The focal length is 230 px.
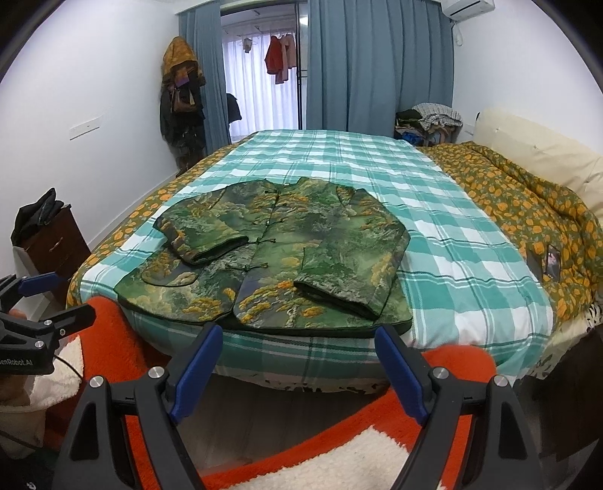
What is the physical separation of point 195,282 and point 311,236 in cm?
26.6

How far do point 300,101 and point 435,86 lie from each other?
1670mm

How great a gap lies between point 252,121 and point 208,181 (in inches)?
137.96

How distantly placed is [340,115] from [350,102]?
8.11 inches

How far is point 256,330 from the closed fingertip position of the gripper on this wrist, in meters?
0.217

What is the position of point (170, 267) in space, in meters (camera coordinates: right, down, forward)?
(-0.267, 0.014, 0.434)

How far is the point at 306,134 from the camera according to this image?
158.1 cm

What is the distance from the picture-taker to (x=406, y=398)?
0.077 metres

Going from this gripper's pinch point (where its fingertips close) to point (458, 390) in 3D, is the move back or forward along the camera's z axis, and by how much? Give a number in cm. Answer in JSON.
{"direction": "back", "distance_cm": 6.7}

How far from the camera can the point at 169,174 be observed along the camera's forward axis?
2.357 m

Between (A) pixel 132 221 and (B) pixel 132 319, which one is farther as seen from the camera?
(A) pixel 132 221

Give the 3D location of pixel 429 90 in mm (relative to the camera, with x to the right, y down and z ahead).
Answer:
(1526, -1962, 1792)

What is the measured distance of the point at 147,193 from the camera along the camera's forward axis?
81.12 inches

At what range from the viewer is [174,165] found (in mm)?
2401

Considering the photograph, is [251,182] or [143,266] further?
[251,182]

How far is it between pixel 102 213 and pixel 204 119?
5.077 ft

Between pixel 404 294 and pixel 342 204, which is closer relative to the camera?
pixel 404 294

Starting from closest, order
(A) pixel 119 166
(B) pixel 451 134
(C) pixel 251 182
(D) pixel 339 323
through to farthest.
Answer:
(D) pixel 339 323 < (C) pixel 251 182 < (A) pixel 119 166 < (B) pixel 451 134

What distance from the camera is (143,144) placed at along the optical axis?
5.867 ft

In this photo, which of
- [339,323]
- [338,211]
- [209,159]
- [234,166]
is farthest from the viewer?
[209,159]

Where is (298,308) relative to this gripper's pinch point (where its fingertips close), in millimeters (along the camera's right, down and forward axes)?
(1, 36, 217)

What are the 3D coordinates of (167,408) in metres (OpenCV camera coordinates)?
(-0.047, 0.054, 0.062)

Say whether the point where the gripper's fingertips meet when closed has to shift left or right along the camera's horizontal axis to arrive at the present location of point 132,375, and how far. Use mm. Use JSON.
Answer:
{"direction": "left", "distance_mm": 256}

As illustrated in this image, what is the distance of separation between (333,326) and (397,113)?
2.658 metres

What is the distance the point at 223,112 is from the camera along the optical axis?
2.314 metres

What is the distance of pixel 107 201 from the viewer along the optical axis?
1515mm

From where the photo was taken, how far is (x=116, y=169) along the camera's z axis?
1534 millimetres
